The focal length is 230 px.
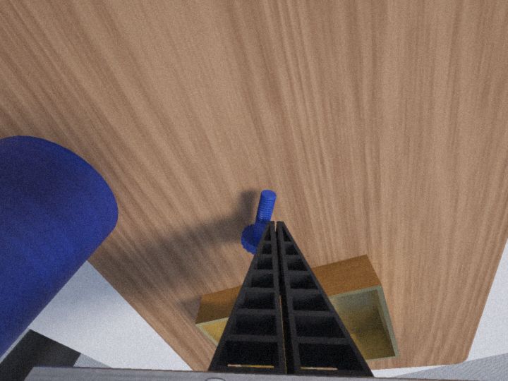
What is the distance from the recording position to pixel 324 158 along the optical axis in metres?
0.109

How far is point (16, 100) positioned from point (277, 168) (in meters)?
0.124

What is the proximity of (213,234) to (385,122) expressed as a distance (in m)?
0.108

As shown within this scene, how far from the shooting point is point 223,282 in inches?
6.38

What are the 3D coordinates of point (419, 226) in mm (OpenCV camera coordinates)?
(94, 21, 127)

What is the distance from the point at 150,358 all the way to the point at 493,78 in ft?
1.079

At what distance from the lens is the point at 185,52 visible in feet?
0.294

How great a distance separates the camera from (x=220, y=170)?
0.116 meters

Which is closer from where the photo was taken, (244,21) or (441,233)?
(244,21)

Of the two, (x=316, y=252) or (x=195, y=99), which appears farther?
(x=316, y=252)

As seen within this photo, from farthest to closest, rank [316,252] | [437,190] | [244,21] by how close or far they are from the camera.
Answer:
[316,252]
[437,190]
[244,21]

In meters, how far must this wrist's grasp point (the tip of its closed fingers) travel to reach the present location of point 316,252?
0.047

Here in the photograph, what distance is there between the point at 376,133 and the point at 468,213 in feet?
0.241

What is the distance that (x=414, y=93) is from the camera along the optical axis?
0.093m

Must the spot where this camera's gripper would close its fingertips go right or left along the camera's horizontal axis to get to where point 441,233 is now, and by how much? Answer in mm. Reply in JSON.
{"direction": "right", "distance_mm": 97}

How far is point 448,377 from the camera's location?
1621 mm

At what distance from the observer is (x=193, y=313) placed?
0.185 metres

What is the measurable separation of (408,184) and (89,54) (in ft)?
0.511

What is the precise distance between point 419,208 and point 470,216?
0.094 ft

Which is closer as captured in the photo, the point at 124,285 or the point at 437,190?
the point at 437,190

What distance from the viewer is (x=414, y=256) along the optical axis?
139 mm

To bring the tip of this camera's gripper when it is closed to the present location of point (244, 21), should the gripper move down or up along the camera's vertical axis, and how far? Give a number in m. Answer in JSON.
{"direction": "up", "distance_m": 0.082}

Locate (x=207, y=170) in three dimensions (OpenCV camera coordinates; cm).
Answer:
(-2.4, -1.0, 11.6)

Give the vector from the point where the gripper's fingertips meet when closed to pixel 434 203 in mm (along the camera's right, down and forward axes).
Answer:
(86, -12, 9)

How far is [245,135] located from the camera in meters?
0.106

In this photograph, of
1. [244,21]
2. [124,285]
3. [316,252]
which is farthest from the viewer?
[124,285]

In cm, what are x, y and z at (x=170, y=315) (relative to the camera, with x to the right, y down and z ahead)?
(-7.0, 10.5, 18.8)
